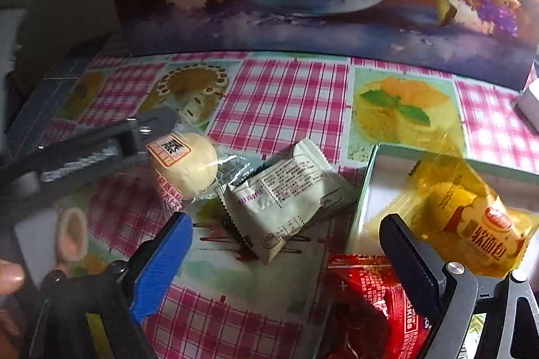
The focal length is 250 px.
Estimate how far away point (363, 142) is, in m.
0.207
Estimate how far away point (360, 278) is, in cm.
10.9
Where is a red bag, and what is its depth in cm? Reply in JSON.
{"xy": [374, 329], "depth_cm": 9.7}
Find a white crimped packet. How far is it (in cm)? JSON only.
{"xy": [275, 201], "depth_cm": 17.1}
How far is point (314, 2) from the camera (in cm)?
23.7
